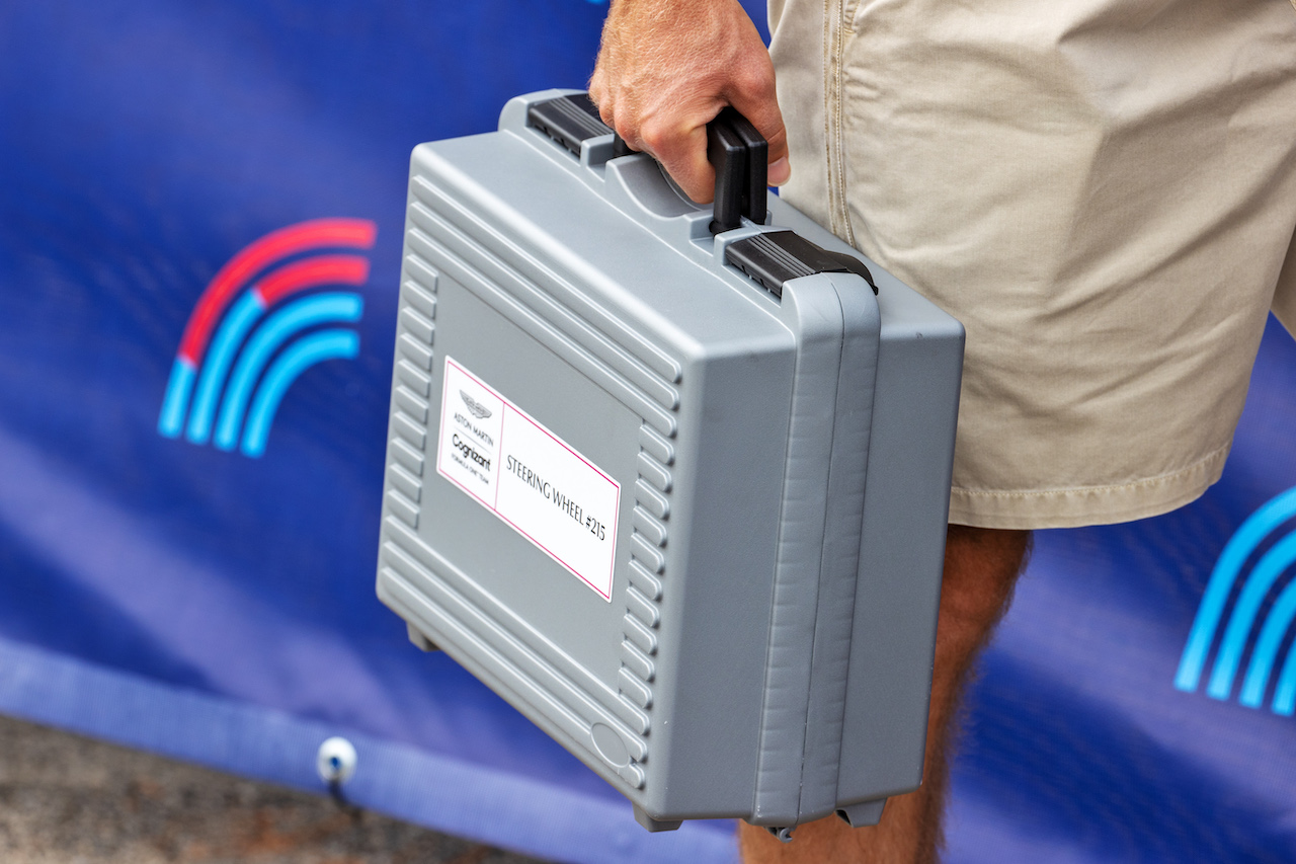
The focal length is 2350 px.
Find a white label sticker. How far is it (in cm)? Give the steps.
Pixel: (528, 479)
Edge pixels: (442, 388), (614, 562)
Span in pixels = √((614 − 442)² + (562 − 388)²) = 245 px
Real span ≈ 16.1 cm
Distance = focal length × real span ÷ span in pixels = 2350 × 16.1 ÷ 245 = 154.4 cm
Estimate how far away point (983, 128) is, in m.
1.517
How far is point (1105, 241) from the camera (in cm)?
154.2
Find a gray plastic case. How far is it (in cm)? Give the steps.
Pixel: (699, 470)
Edge pixels: (461, 138), (875, 817)
Span in pixels = √((875 − 461)² + (817 − 138)²) = 795 px
Real span ≈ 50.6 cm
Distance = focal length × real span ÷ span in pixels = 2350 × 50.6 ÷ 795 = 149.6 cm
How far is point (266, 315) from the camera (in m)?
2.282
